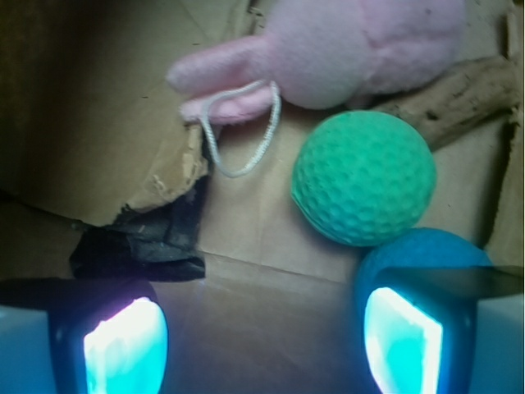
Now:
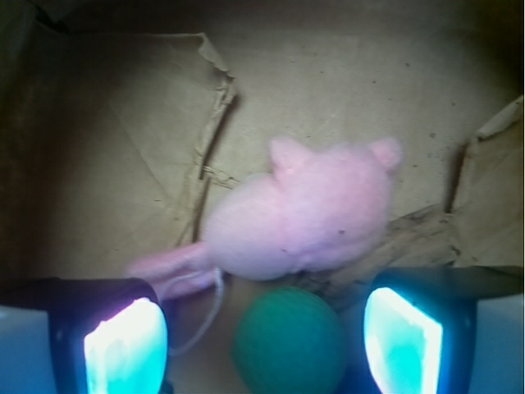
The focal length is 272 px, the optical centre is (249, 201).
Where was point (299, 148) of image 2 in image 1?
out of view
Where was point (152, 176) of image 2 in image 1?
[192, 19]
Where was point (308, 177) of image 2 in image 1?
out of view
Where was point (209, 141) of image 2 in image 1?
out of view
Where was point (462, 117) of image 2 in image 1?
out of view
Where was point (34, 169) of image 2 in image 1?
[57, 25]
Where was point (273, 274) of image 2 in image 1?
[346, 75]
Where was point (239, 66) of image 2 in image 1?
out of view
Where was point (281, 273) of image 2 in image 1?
[355, 75]
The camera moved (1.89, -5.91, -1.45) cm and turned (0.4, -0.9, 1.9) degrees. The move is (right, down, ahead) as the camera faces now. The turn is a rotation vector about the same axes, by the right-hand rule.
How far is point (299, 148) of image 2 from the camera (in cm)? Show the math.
In image 1: out of view, so can't triangulate
Depth ≈ 8.5 cm
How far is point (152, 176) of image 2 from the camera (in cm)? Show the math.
In image 1: (192, 19)
Lens distortion: too large to triangulate
Depth ≈ 11.8 cm
